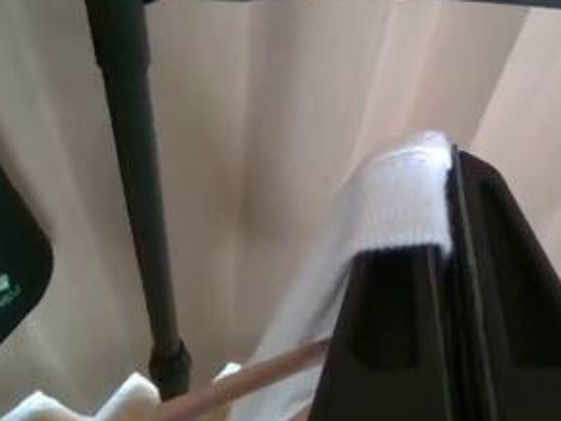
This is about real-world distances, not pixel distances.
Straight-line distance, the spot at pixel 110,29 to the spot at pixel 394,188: 203 millimetres.
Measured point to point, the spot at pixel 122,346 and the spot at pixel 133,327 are 93 millimetres apart.
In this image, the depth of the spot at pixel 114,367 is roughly 1262 millimetres.
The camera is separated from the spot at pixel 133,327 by 1147 millimetres.
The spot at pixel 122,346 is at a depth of 1219 millimetres.
